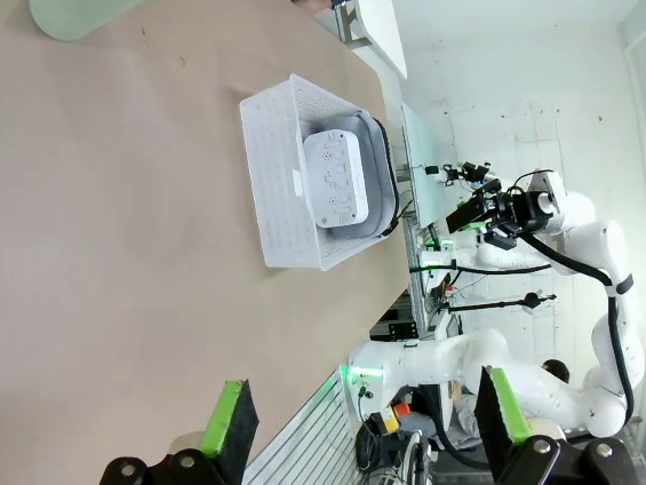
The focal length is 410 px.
Pixel 138,296 has a depth from the camera of 300 millimeters.
Pixel 596,45 has a depth from the camera of 2674 millimeters.
Pixel 580,405 has a depth from the camera of 724 millimeters.
Pixel 599,205 has a depth from the camera of 2941 millimeters.
Pixel 589,40 has a depth from the camera of 2695 millimeters.
Pixel 157,54 has a depth from the camera of 335 millimeters.
